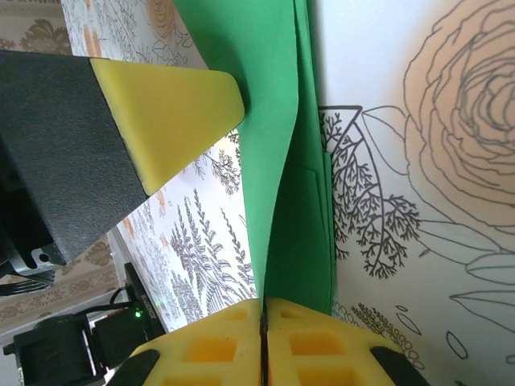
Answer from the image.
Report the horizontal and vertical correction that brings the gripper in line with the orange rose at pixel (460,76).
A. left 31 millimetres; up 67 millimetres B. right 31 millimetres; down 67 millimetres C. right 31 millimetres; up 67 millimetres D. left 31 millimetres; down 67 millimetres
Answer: C.
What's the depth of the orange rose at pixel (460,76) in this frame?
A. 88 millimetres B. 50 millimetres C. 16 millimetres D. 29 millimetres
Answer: B.
